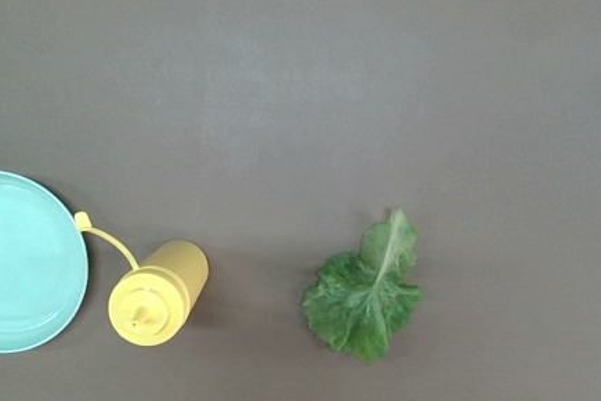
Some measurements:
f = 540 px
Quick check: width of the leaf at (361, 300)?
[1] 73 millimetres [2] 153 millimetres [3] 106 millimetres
[3]
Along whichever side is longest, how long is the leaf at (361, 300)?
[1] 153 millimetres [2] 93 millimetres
[1]
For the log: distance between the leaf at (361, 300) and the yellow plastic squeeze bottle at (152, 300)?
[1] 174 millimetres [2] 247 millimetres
[2]
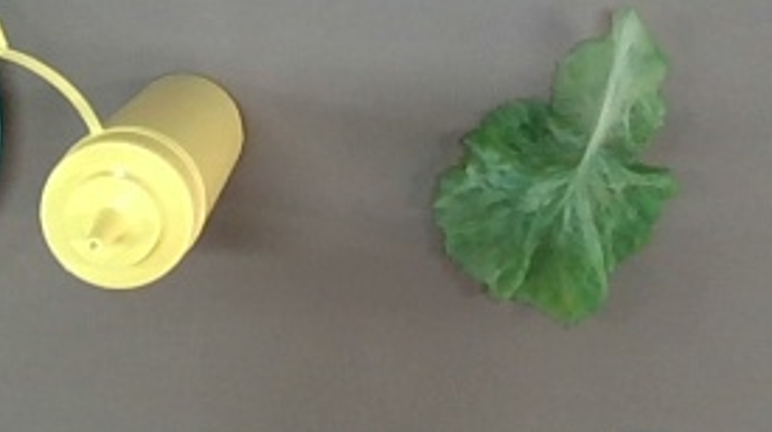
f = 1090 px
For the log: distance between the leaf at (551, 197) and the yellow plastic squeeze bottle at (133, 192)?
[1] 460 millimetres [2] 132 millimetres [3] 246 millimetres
[3]
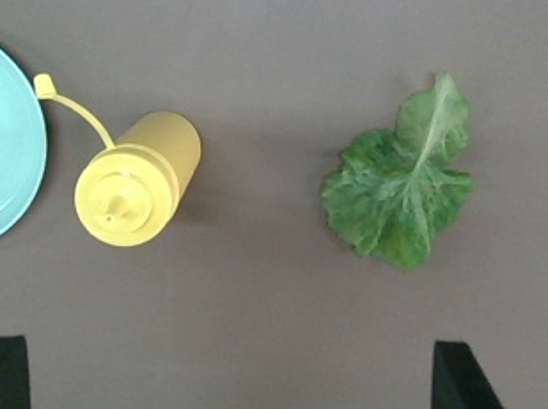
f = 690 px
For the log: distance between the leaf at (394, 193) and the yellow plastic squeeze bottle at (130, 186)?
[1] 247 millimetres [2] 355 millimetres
[1]
